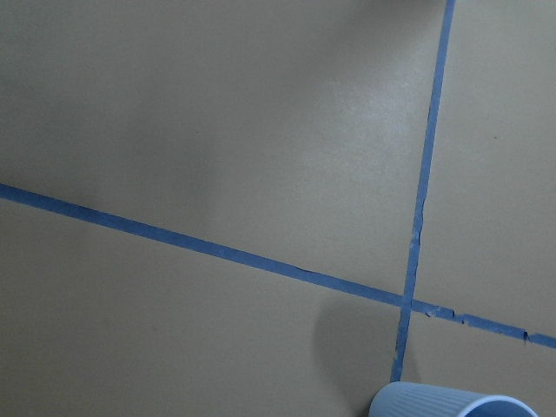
Q1. Estimate depth: point (x=23, y=92).
A1. 30.1 centimetres

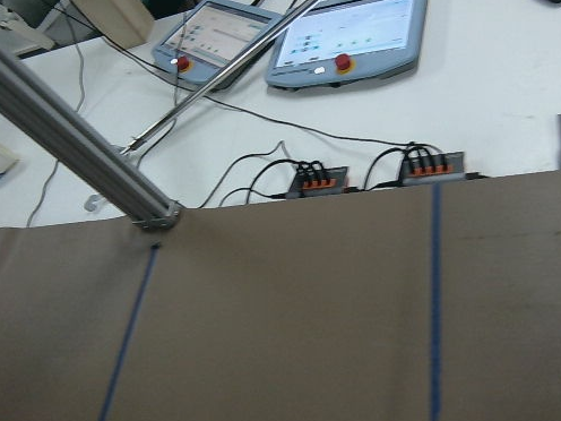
Q2. Estimate depth: point (x=177, y=144).
A2. 96.8 centimetres

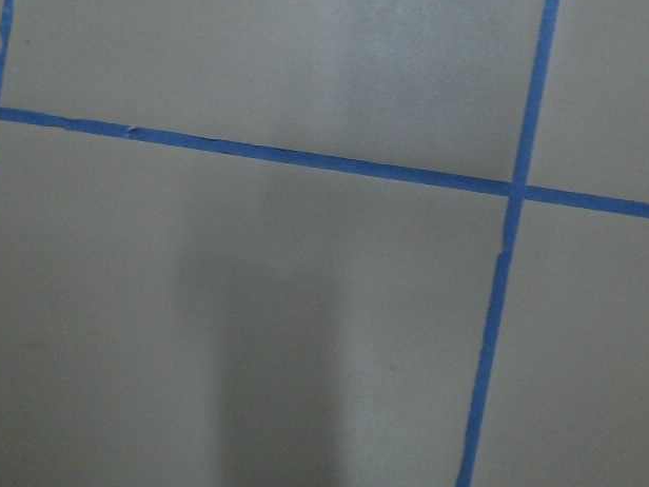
Q3. Estimate depth: point (x=558, y=75).
A3. 34.2 centimetres

